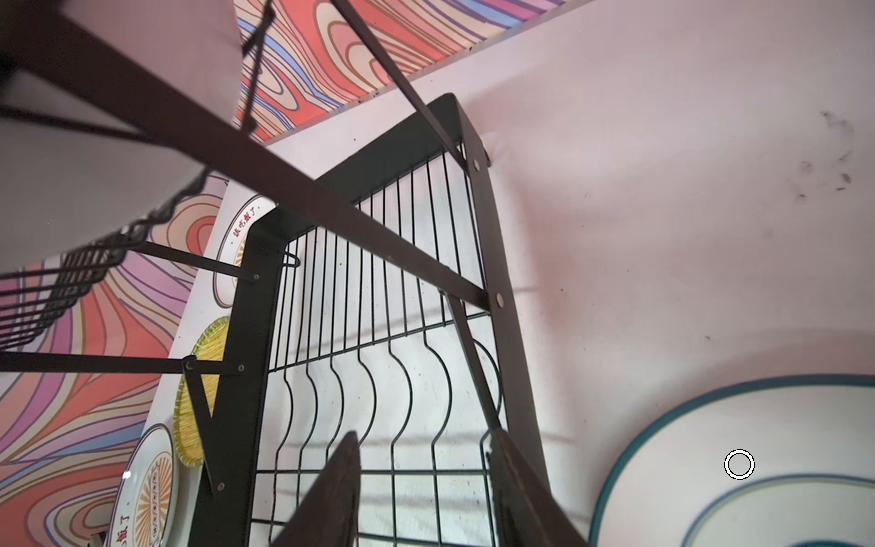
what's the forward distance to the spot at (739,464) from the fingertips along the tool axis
27 mm

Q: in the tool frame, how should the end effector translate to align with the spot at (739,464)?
151 mm right, 51 mm down

